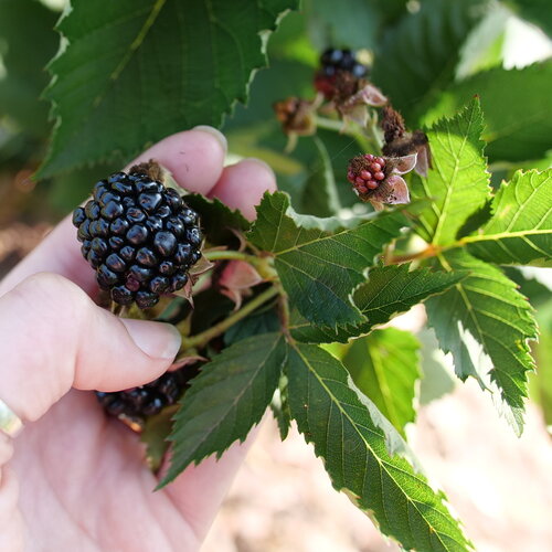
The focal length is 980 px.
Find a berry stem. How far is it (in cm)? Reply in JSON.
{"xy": [226, 322], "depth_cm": 21.6}
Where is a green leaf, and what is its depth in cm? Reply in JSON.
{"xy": [486, 331], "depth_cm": 20.0}
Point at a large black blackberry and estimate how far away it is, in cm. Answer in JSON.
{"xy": [138, 236], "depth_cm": 18.7}
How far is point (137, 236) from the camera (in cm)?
18.7
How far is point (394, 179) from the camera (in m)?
0.187
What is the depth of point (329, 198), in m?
0.241
